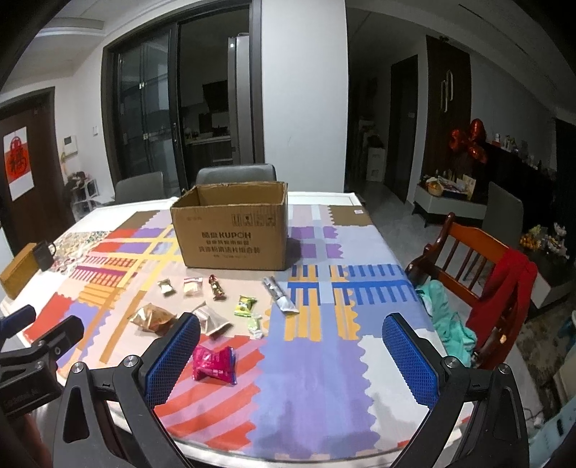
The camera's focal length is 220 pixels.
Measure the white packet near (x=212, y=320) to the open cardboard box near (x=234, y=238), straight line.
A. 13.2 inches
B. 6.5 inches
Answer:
B
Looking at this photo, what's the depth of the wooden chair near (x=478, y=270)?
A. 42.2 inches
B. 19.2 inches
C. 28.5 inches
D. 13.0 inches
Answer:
B
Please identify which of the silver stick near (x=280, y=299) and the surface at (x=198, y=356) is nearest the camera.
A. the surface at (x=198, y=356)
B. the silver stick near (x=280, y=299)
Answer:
A
